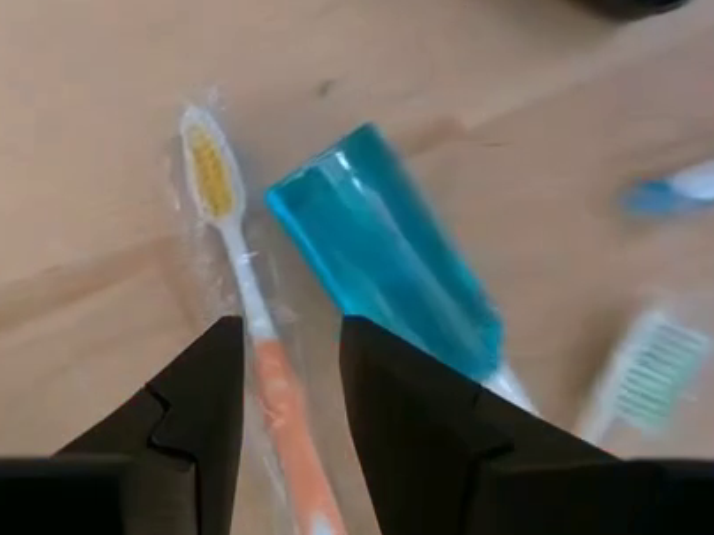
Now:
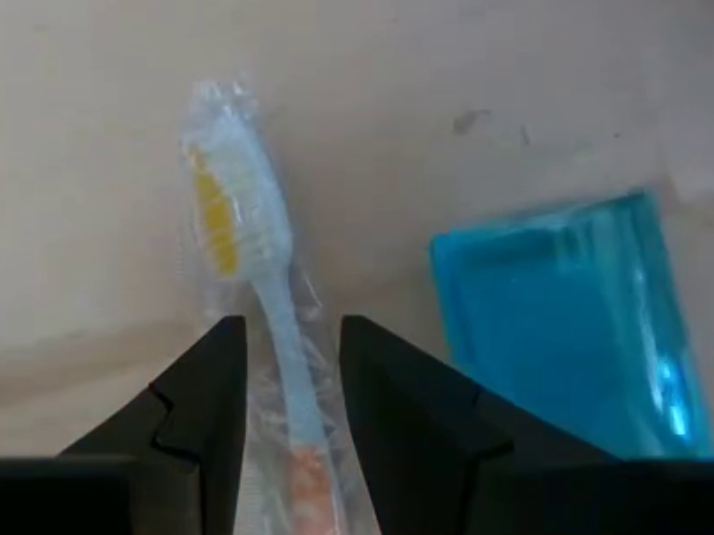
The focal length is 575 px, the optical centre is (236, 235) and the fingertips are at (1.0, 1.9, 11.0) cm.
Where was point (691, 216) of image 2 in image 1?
[472, 141]
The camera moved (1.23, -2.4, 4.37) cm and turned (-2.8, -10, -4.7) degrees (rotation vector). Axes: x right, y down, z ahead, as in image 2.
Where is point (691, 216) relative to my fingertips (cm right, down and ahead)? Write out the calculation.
In image 1: (472, 141)
Lens distortion: small
With the camera's turn undone = (472, 141) rotated by (2.8, 10, 4.7) degrees = (612, 128)
Disparity in y = 128 − 216 = -88 px
Pixels from centre = 128 − 235 = -107 px
Depth = (focal length × move down − pixels from centre × move ahead) / disparity = (575 × (-2.4) − (-107) × 4.37) / (-88) = (-1380 − (-467.59)) / (-88) = -912.41 / (-88) = 10.4 cm
Right of the camera ≈ 8.4 cm
Down from the camera ≈ -0.4 cm
Offset = (right, down, depth) − fingertips = (8.4, -0.4, 10.4) − (1.0, 1.9, 11.0) = (7.4, -2.3, -0.6) cm
Would the fingertips close on that exact spot? no
